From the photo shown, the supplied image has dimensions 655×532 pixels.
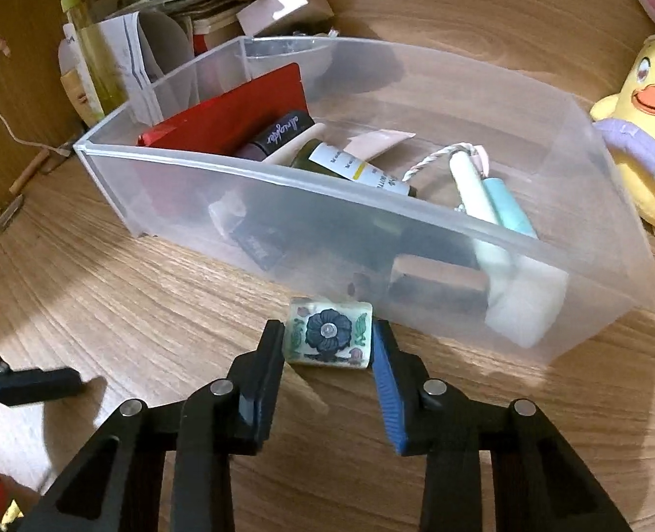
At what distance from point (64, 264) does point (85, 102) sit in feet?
0.722

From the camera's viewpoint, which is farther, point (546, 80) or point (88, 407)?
point (546, 80)

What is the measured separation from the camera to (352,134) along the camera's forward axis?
0.724 feet

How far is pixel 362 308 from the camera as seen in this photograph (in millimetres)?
124

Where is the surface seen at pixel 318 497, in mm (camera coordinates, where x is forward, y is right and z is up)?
(94, -3, -90)

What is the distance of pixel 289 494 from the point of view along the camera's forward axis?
0.095 metres

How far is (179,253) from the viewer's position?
0.166m

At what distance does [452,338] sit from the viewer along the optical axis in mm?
126

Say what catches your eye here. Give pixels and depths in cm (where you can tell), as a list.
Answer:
- small ceramic tile [329, 332]: 12.1 cm
- red box [231, 115]: 16.4 cm
- pink box [281, 6]: 19.9 cm
- clear plastic bin [577, 317]
- dark green bottle [355, 164]: 11.7 cm
- teal tube [511, 204]: 15.1 cm

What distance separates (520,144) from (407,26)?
0.586ft

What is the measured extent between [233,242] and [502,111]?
19.0cm

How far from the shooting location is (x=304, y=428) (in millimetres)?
111

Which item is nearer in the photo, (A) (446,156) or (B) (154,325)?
(B) (154,325)

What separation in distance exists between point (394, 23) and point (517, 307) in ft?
0.997

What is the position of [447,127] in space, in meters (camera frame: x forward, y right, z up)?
(0.194, 0.088, 0.101)

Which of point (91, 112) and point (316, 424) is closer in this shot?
point (316, 424)

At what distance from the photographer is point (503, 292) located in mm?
84

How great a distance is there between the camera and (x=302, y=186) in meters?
0.080
